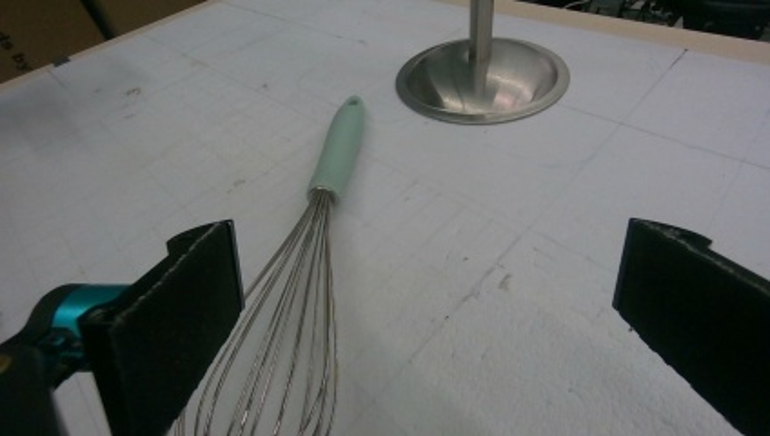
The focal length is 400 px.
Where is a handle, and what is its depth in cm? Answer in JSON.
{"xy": [345, 129], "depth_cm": 28.2}
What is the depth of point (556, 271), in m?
0.196
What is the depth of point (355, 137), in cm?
27.9
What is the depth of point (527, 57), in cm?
34.7
